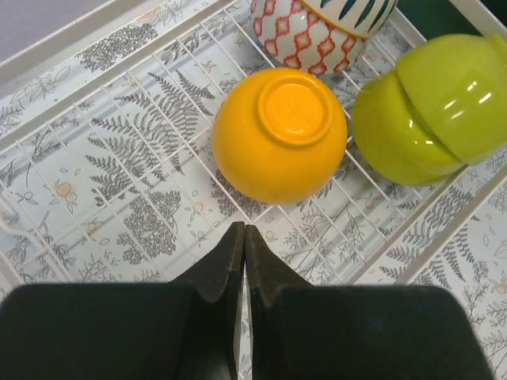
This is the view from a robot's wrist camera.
For the fingers to line up with the orange-yellow bowl seen at (280, 126), the hand should shift 1 inch right.
Projected onto the approach axis, the distance from the fingertips to the dish rack seen at (116, 194) comes to 4 inches.
Along the camera's viewing axis, the lime-green bowl seen at (394, 140) is 9 inches out.
Laterally, the lime-green bowl seen at (394, 140) lies away from the gripper tips by 5 inches right.
